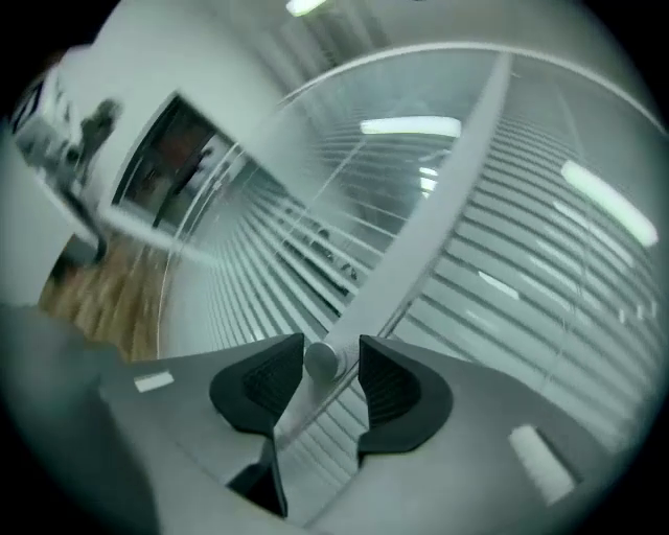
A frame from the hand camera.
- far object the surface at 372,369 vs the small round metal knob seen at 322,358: the small round metal knob seen at 322,358
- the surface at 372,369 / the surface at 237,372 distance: 0.065 m
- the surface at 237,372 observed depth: 0.048 m
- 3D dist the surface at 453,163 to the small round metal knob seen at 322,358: 0.230 m
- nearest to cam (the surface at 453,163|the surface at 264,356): the surface at 264,356
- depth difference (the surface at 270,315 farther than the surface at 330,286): 0.033 m
